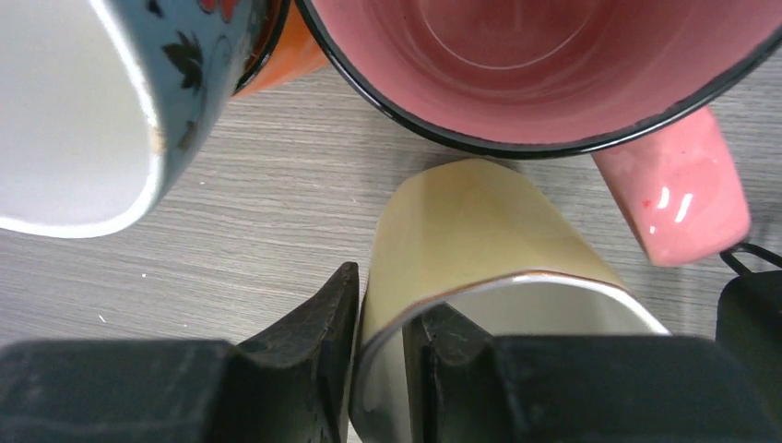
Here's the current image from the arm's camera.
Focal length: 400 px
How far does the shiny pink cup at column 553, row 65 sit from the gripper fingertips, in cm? 10.7 cm, roughly.
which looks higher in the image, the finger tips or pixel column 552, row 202 Pixel column 552, row 202 is higher in the image.
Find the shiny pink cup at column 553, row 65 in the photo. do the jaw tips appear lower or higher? In the photo, the jaw tips appear lower than the shiny pink cup at column 553, row 65.
